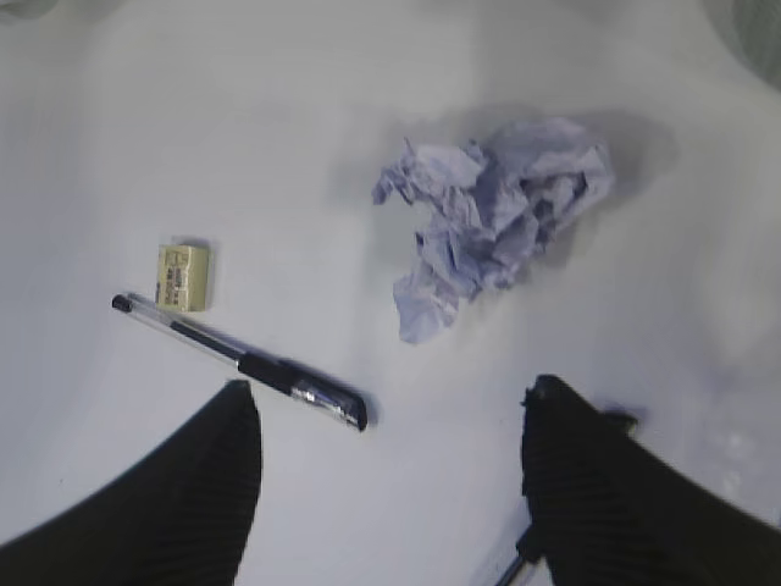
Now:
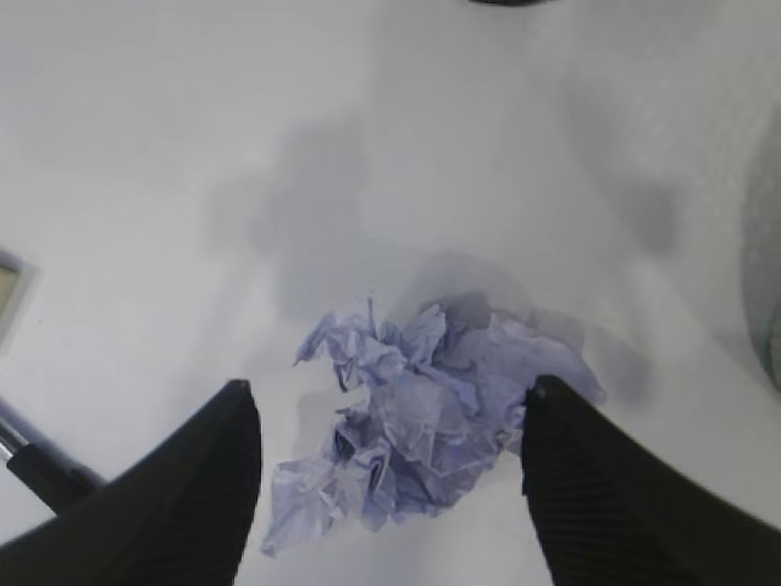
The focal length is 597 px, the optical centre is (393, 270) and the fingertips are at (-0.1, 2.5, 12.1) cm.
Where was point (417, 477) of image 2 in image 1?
[492, 258]
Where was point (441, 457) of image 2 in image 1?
[485, 215]
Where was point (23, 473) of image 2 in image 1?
[251, 372]
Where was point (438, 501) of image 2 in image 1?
[510, 265]
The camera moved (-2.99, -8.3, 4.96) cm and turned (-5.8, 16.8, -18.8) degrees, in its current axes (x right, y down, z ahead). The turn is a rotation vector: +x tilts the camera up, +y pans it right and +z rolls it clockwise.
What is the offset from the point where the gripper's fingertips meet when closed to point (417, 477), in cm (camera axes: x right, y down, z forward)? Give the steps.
Same point in image 1: (492, 258)
Lens distortion: small
Corrected for the turn = (492, 258) rotated by (5.8, -16.8, 18.8) degrees = (327, 202)
Parallax in y = 202 - 477 = -275 px
Pixels from centre = 202 - 270 = -68 px
Depth = (focal length * move down - pixels from centre * move ahead) / parallax = (597 * (-8.3) - (-68) * 4.96) / (-275) = (-4955.1 - (-337.28)) / (-275) = -4617.82 / (-275) = 16.8 cm
Right of the camera = (x - centre x) * depth / focal length = (417 - 393) * 16.8 / 597 = 0.7 cm
Down from the camera = (y - centre y) * depth / focal length = (477 - 270) * 16.8 / 597 = 5.8 cm
Offset = (right, down, depth) - fingertips = (0.7, 5.8, 16.8) - (-0.1, 2.5, 12.1) = (0.8, 3.3, 4.7) cm
Is that point where the fingertips would close? no
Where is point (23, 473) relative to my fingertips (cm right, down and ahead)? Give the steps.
Same point in image 1: (251, 372)
Lens distortion: small
Corrected for the turn = (251, 372) rotated by (5.8, -16.8, 18.8) degrees = (32, 232)
Parallax in y = 232 - 473 = -241 px
Pixels from centre = 232 - 270 = -38 px
Depth = (focal length * move down - pixels from centre * move ahead) / parallax = (597 * (-8.3) - (-38) * 4.96) / (-241) = (-4955.1 - (-188.48)) / (-241) = -4766.62 / (-241) = 19.8 cm
Right of the camera ≈ -12.1 cm
Down from the camera ≈ 6.7 cm
Offset = (right, down, depth) - fingertips = (-12.1, 6.7, 19.8) - (-0.1, 2.5, 12.1) = (-12.0, 4.2, 7.7) cm
Is that point where the fingertips would close? no
